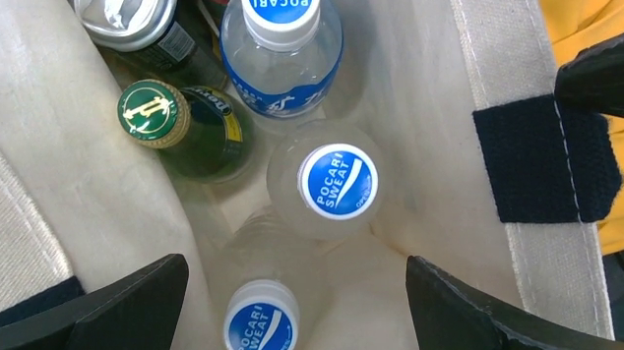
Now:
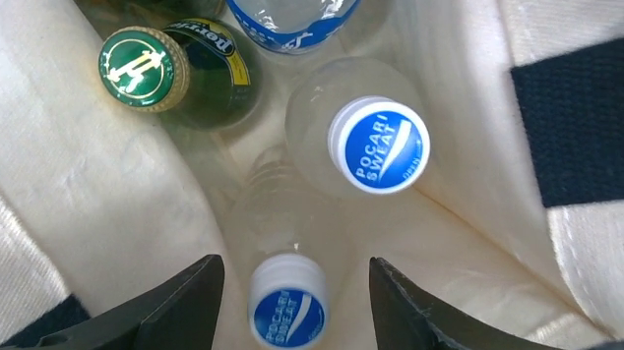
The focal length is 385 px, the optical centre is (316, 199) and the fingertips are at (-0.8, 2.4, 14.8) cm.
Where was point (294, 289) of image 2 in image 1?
[266, 304]
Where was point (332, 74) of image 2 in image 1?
[308, 130]
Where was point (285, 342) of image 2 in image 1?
out of view
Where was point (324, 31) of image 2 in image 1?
[304, 96]
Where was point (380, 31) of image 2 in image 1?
[358, 106]
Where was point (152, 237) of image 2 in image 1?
[147, 244]
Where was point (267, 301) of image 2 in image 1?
[240, 315]
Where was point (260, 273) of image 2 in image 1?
[237, 294]
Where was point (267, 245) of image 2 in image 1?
[247, 274]
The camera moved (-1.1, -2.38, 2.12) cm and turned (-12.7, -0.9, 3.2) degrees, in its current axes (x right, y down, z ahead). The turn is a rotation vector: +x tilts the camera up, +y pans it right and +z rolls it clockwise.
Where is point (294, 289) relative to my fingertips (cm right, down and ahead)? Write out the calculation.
Same point in image 1: (266, 304)
Lens distortion: small
Corrected for the turn = (266, 304) rotated by (12.7, 0.9, -3.2) degrees = (277, 218)
Parallax in y = 218 − 289 = -71 px
Pixels from centre = 218 − 199 = 19 px
Depth = (focal length × move down − pixels from centre × move ahead) / parallax = (385 × (-2.38) − 19 × 2.12) / (-71) = (-916.3 − 40.28) / (-71) = -956.58 / (-71) = 13.5 cm
Right of the camera = (x − centre x) × depth / focal length = (294 − 316) × 13.5 / 385 = -0.8 cm
Down from the camera = (y − centre y) × depth / focal length = (289 − 199) × 13.5 / 385 = 3.2 cm
From the fingertips = (right, down, depth) − fingertips = (-0.8, 3.2, 13.5) − (-0.8, 2.4, 14.8) = (0.0, 0.8, -1.3) cm
If I closed now, would that point be between the fingertips? yes
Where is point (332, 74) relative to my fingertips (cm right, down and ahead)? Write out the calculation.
Same point in image 1: (308, 130)
Lens distortion: small
Corrected for the turn = (308, 130) rotated by (12.7, 0.9, -3.2) degrees = (307, 37)
Parallax in y = 37 − 74 = -37 px
Pixels from centre = 37 − 199 = -162 px
Depth = (focal length × move down − pixels from centre × move ahead) / parallax = (385 × (-2.38) − (-162) × 2.12) / (-37) = (-916.3 − (-343.44)) / (-37) = -572.86 / (-37) = 15.5 cm
Right of the camera = (x − centre x) × depth / focal length = (332 − 316) × 15.5 / 385 = 0.6 cm
Down from the camera = (y − centre y) × depth / focal length = (74 − 199) × 15.5 / 385 = -5.0 cm
From the fingertips = (right, down, depth) − fingertips = (0.6, -5.0, 15.5) − (-0.8, 2.4, 14.8) = (1.4, -7.4, 0.7) cm
If I closed now, would that point be between the fingertips? no
